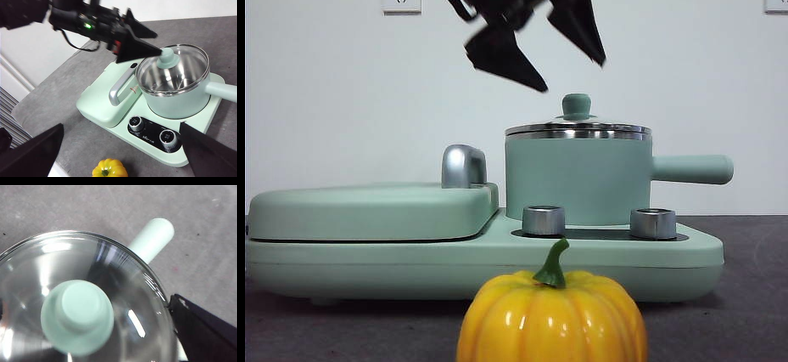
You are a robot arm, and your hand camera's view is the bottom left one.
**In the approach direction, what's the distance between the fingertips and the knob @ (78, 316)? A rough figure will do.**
2 centimeters

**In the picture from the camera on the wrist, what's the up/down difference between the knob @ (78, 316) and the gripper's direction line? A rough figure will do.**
2 centimeters down

